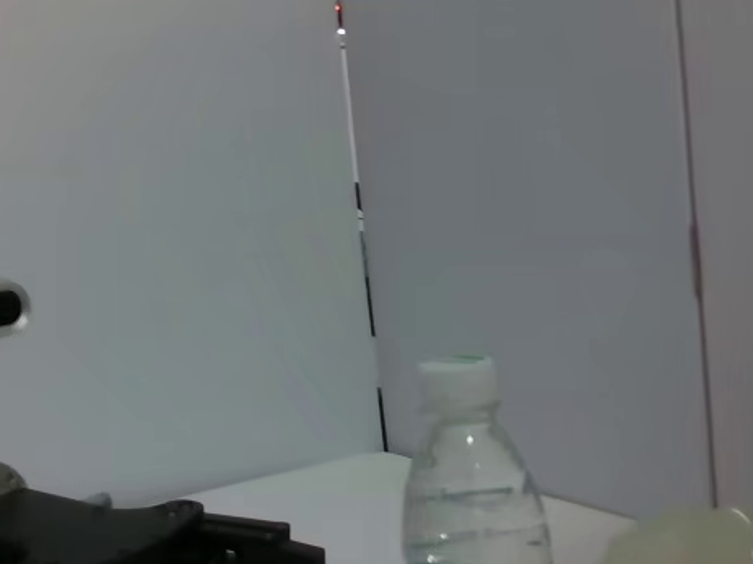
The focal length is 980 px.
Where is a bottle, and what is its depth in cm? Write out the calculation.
Pixel: (477, 540)
Edge pixels: (404, 538), (547, 525)
Size in the image = sqrt((547 - 404)^2 + (538 - 525)^2) = 144 px
Real size ≈ 5.7 cm
Depth = focal length * real size / size in the image = 980 * 5.7 / 144 = 38.8 cm
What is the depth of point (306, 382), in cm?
96.4
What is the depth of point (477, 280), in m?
0.826
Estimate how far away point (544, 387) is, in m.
0.773
